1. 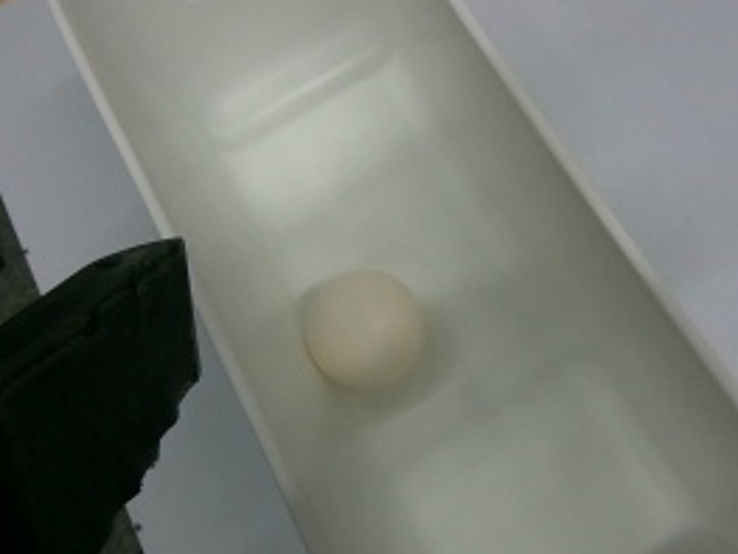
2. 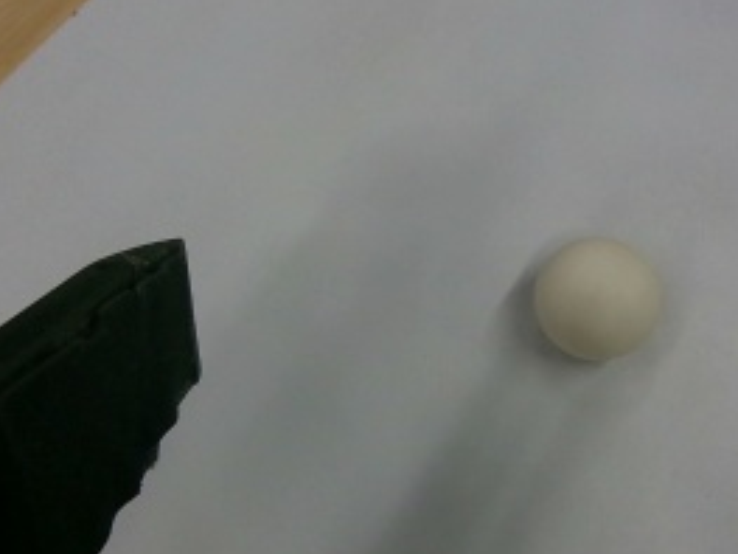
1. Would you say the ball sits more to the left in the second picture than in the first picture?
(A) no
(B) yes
(A)
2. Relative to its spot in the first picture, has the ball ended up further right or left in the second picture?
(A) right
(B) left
(A)
